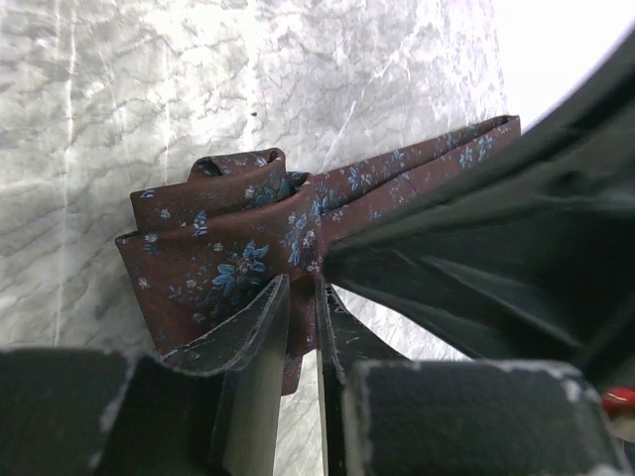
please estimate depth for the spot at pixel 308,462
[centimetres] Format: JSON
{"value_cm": 20.6}
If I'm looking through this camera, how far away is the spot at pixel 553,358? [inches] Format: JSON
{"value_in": 4.1}
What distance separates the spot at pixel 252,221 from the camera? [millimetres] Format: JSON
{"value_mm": 131}
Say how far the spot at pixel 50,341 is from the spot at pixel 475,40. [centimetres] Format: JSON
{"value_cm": 46.5}
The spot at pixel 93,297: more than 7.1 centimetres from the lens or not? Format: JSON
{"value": true}
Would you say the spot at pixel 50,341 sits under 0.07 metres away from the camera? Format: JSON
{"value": false}
